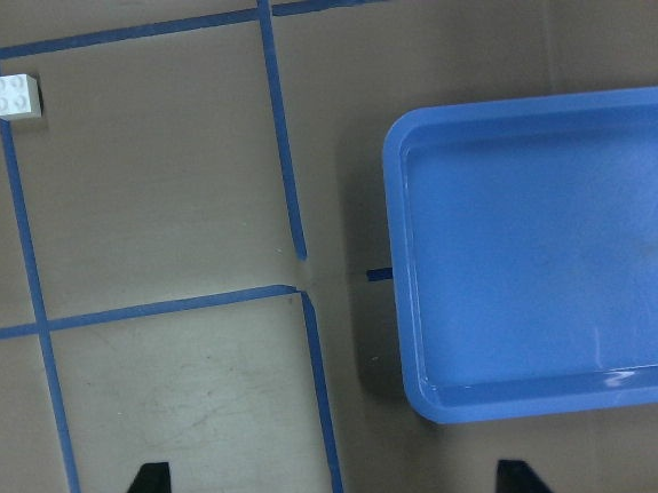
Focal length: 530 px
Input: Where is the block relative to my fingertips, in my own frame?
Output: 250mm to the left, 175mm up, 305mm forward
